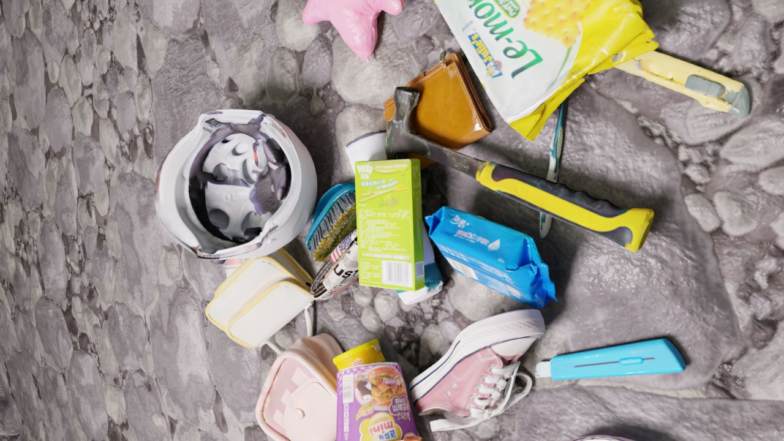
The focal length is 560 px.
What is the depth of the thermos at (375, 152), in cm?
73.6
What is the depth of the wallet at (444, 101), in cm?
69.3
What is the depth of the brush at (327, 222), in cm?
82.4
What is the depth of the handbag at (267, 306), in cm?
91.2
